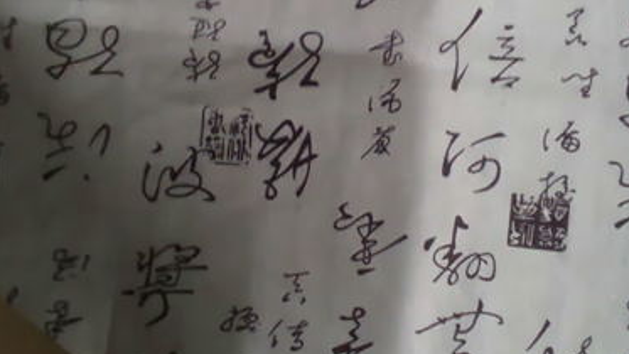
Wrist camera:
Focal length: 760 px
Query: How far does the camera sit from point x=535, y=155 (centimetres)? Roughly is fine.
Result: 41 centimetres
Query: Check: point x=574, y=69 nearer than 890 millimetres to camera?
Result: Yes
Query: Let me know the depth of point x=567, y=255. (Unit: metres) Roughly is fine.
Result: 0.41 metres
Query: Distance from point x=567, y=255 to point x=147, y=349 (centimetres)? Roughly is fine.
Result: 23 centimetres
